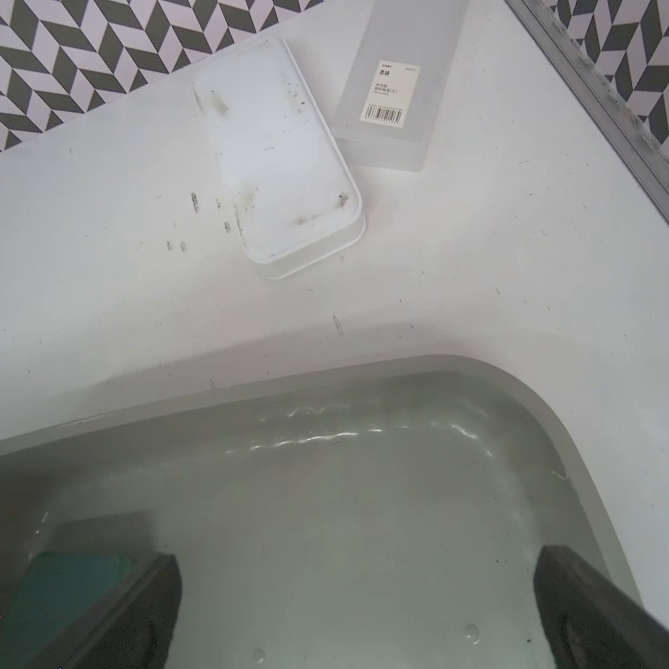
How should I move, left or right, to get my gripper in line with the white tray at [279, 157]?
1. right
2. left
2. left
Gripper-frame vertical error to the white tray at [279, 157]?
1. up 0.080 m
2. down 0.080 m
1. up 0.080 m
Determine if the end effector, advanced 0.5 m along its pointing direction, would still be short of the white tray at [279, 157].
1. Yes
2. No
2. No
